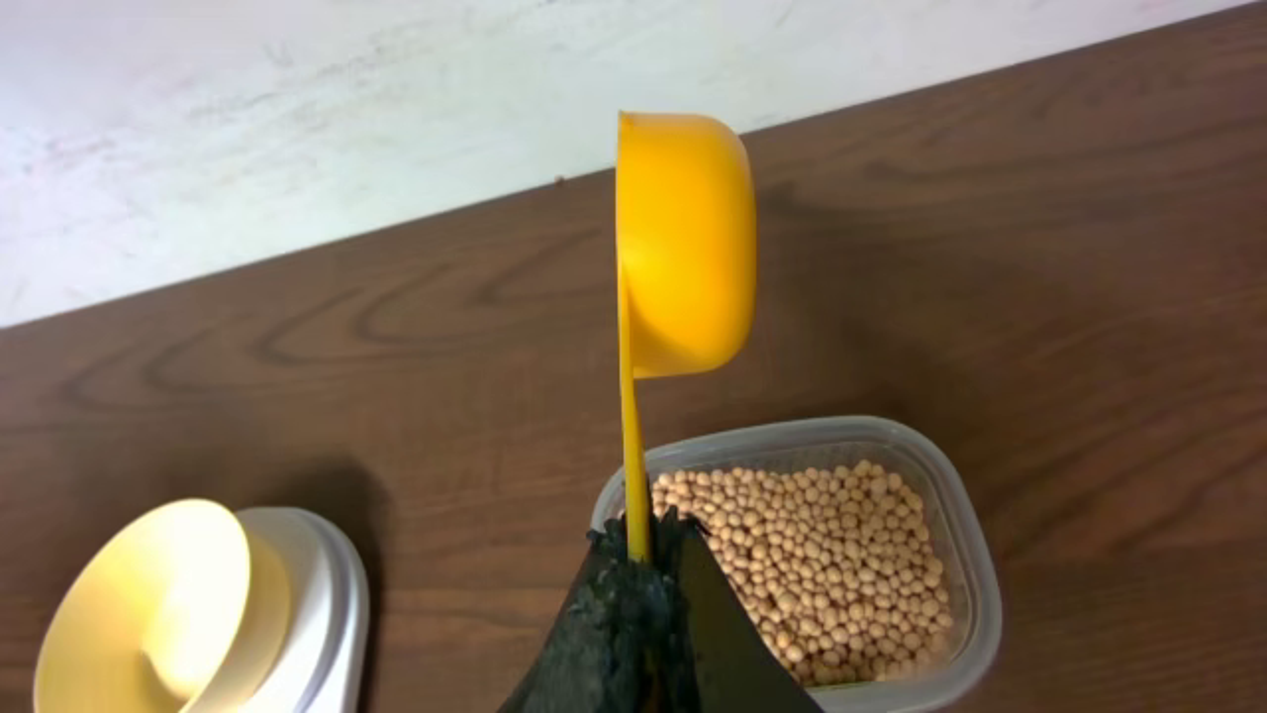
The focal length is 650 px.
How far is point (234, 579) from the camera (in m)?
0.355
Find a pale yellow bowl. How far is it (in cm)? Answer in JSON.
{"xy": [165, 634], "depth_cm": 35.3}
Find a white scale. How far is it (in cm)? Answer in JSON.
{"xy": [309, 684], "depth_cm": 32.6}
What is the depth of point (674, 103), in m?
0.493
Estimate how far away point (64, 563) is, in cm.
45.4
